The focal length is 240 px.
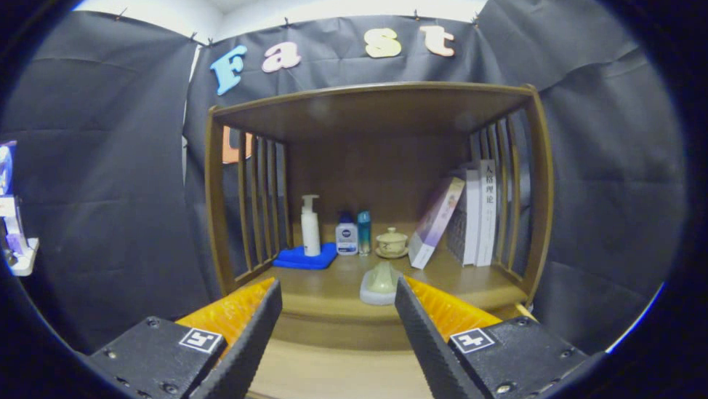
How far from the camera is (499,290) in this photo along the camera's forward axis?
1.127 feet

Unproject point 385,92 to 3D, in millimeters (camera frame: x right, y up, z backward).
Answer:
(50, 185, -325)

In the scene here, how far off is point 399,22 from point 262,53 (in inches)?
34.81

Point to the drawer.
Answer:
(341, 378)

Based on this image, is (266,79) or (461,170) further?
(266,79)

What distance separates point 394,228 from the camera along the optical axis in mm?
624

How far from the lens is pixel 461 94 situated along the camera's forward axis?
1.040ft

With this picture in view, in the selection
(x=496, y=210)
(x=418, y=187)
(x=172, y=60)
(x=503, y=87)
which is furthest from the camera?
(x=172, y=60)

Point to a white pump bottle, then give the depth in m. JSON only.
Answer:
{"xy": [310, 224], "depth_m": 0.611}

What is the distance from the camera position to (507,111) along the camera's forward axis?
0.366 metres

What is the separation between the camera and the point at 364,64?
42.91 inches

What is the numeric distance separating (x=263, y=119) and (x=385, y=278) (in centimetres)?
40.2

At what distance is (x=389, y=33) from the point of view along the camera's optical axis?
1.070 m

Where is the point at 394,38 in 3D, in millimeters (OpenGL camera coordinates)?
(253, 1064, -1067)

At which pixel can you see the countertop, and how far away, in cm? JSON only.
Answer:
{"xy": [334, 295], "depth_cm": 40.4}

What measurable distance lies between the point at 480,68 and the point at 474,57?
9.3 cm

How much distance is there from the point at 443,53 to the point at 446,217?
3.782 ft

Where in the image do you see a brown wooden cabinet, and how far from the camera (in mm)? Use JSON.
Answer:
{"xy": [378, 98], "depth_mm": 352}

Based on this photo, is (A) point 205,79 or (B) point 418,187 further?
(A) point 205,79

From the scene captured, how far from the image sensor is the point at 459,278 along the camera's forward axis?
432mm

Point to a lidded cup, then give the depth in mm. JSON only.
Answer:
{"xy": [392, 242], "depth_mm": 585}

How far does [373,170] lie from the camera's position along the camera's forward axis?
0.664m
